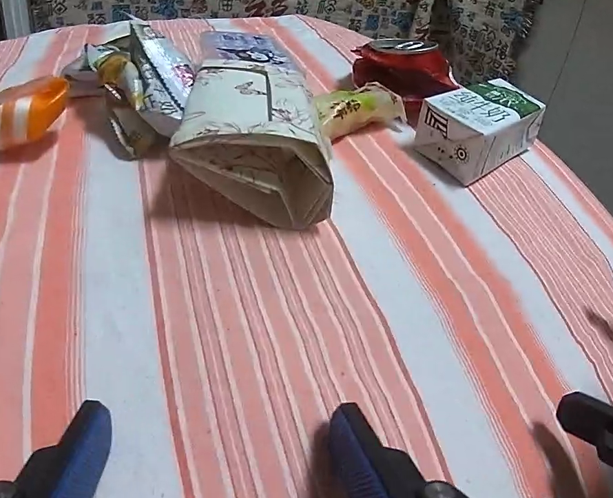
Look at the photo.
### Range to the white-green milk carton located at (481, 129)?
0.228 m

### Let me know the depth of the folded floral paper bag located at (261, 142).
0.163 m

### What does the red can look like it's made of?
It seems to be made of thin metal.

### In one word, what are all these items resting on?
Tablecloth

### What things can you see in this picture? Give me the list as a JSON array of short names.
["orange object with white stripes", "crumpled wrappers", "cream patterned paper package", "yellow-green wrapper", "red can", "white and green carton", "striped cloth", "patterned fabric", "gripper fingers"]

